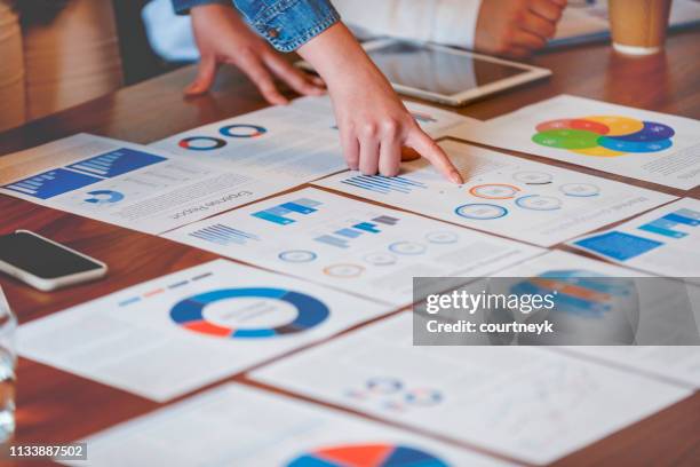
What's the 3D distance the printed chart document at column 351, row 243 to the white tablet at column 445, row 71? A rough figure will do.
0.6 m.
Check whether the distance from the camera to the white tablet is below 1 m. (Y/N)
N.
Can you tell how far the printed chart document at column 351, row 243 is from the camera? A rough figure will do.
1.6 m.
Work out how far pixel column 34, row 268 is from the camera's viewpoint. A rough figure will do.
1.6 m.
